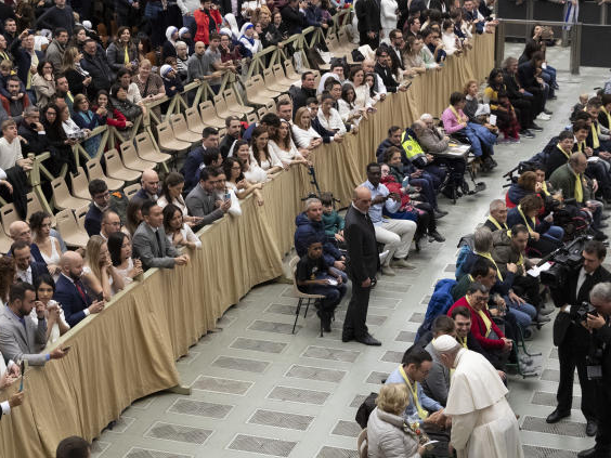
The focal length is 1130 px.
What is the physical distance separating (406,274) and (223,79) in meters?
5.43

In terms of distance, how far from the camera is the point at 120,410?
32.1ft

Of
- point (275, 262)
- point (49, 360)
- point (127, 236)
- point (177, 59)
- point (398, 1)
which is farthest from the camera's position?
point (398, 1)

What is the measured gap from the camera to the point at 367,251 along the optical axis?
11.1 m

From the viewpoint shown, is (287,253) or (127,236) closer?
(127,236)

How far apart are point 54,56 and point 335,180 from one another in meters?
4.22

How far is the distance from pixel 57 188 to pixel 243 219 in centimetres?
263

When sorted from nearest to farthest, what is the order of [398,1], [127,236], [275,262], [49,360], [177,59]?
1. [49,360]
2. [127,236]
3. [275,262]
4. [177,59]
5. [398,1]

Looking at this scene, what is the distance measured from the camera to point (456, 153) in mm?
15007

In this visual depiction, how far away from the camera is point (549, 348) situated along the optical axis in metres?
11.2

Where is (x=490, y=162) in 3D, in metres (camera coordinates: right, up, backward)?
(2.65, 0.95, -16.45)

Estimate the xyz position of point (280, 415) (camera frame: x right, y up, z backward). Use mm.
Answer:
(-224, -1628, -9902)

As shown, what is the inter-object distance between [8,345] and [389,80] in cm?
964

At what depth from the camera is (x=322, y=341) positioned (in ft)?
37.1

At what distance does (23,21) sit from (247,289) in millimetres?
6631

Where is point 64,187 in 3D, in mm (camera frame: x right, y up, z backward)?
(-2884, 492, -13371)

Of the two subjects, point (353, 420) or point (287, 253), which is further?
point (287, 253)

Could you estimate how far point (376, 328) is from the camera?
11587 millimetres

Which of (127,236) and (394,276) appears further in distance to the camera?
(394,276)

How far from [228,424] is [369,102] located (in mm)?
7129

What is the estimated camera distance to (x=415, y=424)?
8.12 m

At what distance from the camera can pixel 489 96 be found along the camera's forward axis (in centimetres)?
1758

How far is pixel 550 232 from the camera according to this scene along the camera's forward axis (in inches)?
488
